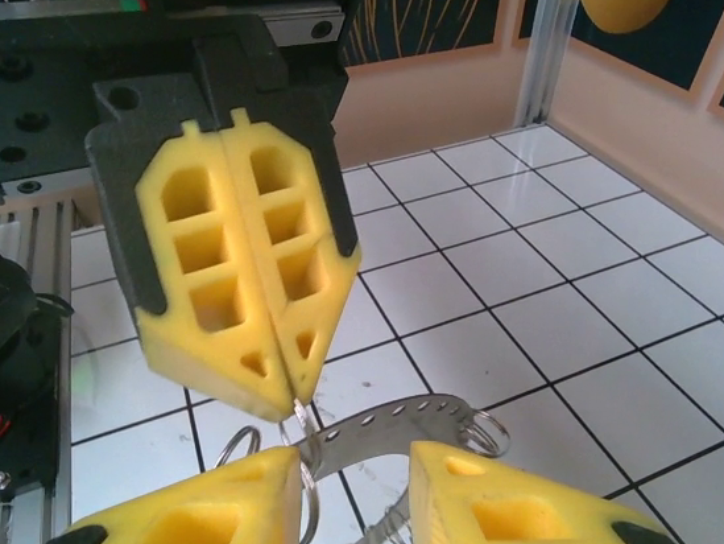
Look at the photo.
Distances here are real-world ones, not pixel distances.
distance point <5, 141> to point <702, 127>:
0.736 metres
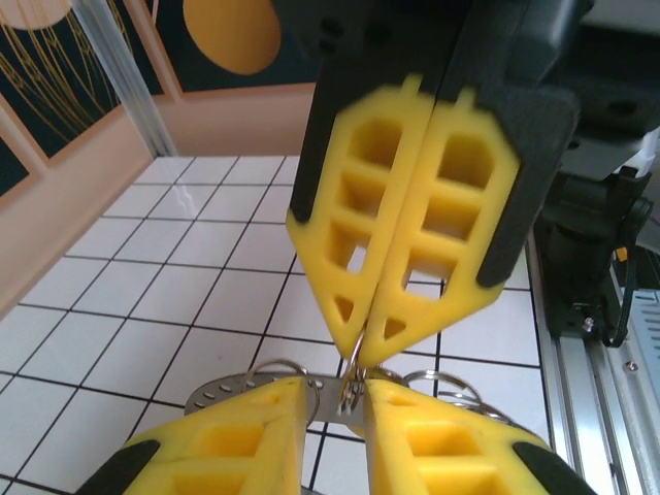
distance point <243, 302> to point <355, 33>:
0.460 metres
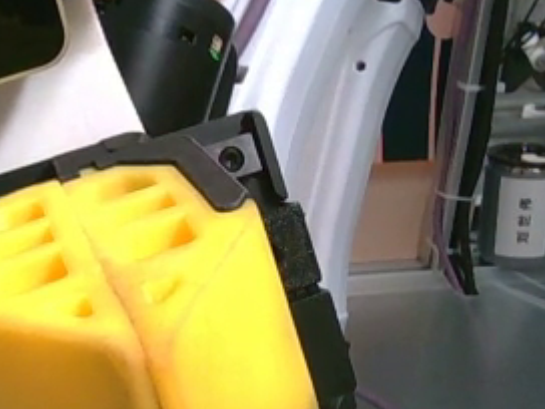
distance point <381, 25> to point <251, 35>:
0.098 metres
